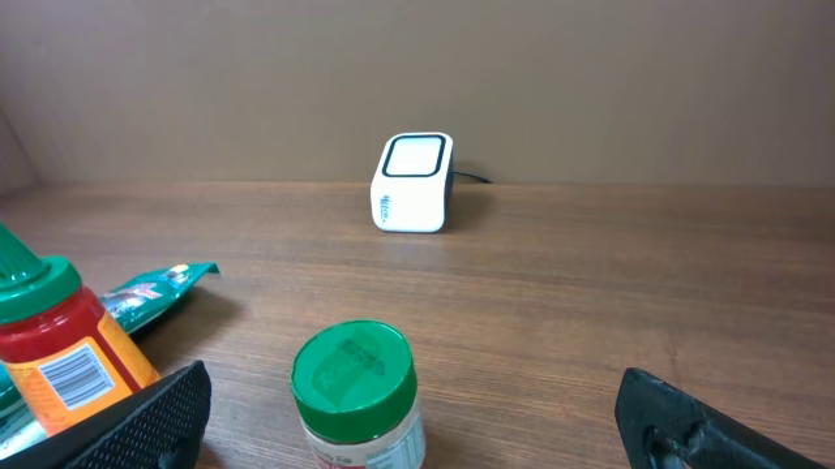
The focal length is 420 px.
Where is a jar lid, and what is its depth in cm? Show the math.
Pixel: (352, 377)
Edges: (294, 397), (413, 367)
Apparent size = sqrt((413 - 294)^2 + (397 - 367)^2) = 123 px
True size: about 6.1 cm
Distance = focal length * true size / apparent size = 420 * 6.1 / 123 = 20.8 cm
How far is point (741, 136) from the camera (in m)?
0.515
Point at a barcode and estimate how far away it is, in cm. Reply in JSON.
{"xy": [76, 377], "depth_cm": 25.1}
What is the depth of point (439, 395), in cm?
30.5
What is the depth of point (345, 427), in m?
0.201
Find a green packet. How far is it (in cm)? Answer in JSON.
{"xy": [137, 300], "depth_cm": 37.1}
